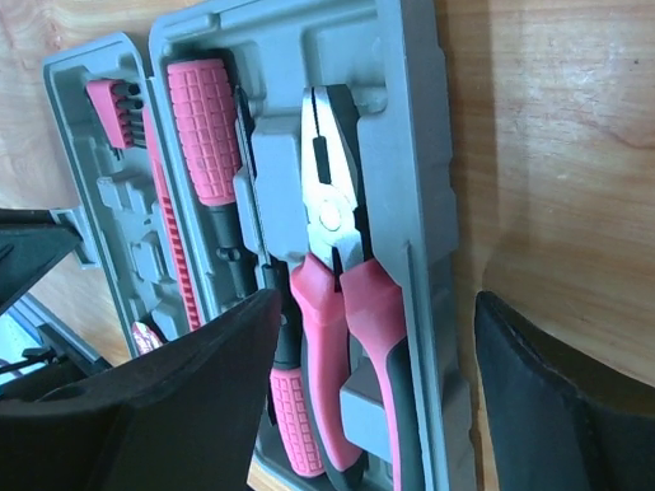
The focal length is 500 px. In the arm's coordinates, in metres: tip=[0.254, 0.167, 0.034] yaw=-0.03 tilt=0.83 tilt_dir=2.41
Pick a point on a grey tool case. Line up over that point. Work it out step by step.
Grey tool case: pixel (347, 18)
Going straight down, the gripper lands at: (375, 303)
Error right in the picture ≈ -0.017 m
Error up in the picture ≈ 0.080 m
Picture right, in the arm's axes = (cos(yaw), sin(yaw)) = (cos(-0.03), sin(-0.03)) = (1.000, -0.030)
Picture up, in the arm's axes = (-sin(yaw), cos(yaw)) = (0.030, 1.000)
Move = error right × picture right + error up × picture up = -0.017 × (1.000, -0.030) + 0.080 × (0.030, 1.000) = (-0.015, 0.081) m
New position = tip + move = (0.254, 0.167) + (-0.015, 0.081) = (0.239, 0.248) m
Length of the move = √((-0.015)² + 0.081²) = 0.082 m
Lined up to begin with (within 0.02 m)? 0.082 ≥ 0.02, so no
